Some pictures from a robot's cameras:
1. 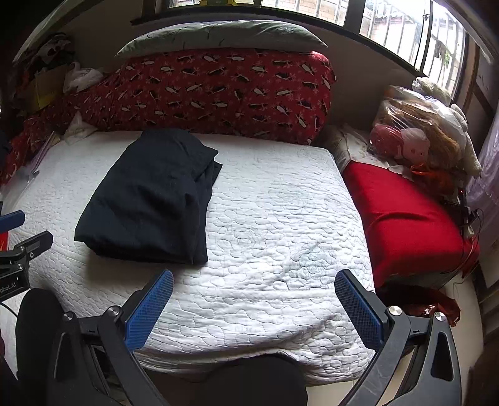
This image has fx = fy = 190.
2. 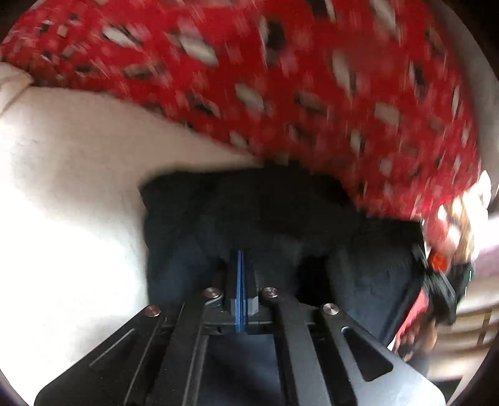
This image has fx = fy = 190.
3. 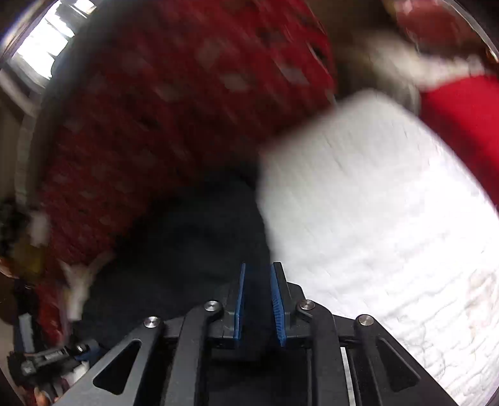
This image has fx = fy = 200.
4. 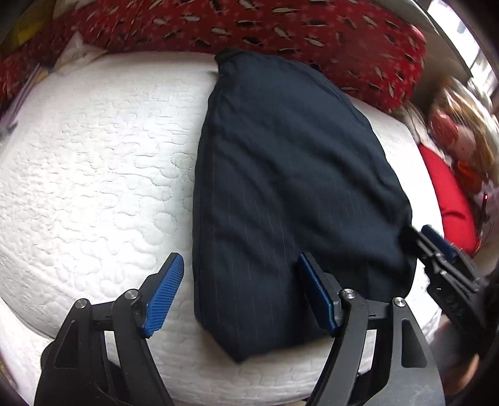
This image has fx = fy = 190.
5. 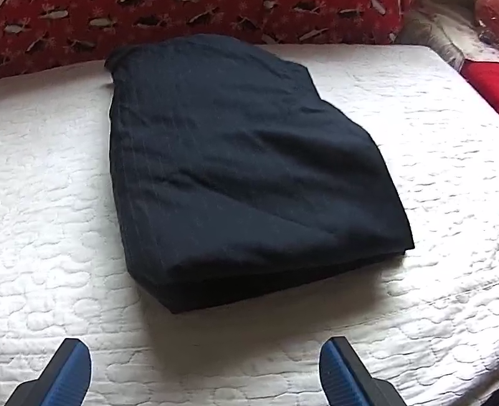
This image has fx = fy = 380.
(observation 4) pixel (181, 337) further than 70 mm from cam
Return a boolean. true
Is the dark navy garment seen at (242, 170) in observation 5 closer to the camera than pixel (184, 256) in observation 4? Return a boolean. false
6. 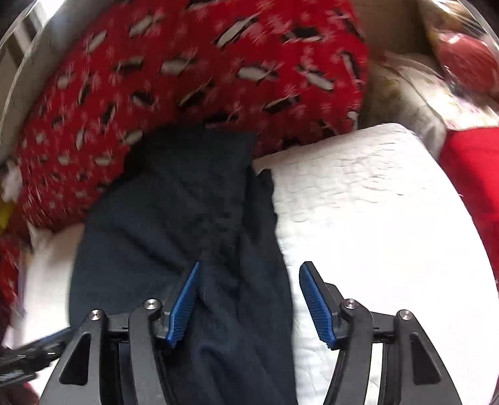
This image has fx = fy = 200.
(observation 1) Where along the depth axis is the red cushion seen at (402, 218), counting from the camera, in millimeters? about 392 mm
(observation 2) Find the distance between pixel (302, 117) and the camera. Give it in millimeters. about 187 mm
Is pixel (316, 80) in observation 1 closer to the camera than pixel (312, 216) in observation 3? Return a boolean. false
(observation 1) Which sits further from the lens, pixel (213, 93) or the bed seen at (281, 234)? pixel (213, 93)
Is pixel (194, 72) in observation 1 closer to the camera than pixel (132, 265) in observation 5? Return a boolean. false
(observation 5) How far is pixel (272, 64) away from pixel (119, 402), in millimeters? about 327 mm
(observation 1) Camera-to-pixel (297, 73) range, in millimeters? about 427 mm
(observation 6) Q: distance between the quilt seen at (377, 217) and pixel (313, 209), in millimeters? about 50 mm
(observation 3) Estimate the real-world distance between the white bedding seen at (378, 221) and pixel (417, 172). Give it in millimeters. about 75 mm
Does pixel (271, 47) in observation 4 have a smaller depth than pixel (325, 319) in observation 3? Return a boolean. false
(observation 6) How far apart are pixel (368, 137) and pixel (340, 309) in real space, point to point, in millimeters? about 185 mm
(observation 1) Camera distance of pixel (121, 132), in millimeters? about 477 mm
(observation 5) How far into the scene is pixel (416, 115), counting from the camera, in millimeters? about 441 mm
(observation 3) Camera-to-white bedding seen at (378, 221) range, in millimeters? about 150 mm
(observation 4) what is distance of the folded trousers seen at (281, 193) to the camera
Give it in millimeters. about 128 mm
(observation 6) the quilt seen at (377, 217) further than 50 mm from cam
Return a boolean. true
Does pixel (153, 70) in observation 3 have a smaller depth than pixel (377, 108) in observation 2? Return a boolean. false
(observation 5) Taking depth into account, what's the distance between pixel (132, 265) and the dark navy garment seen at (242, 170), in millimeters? about 96 mm
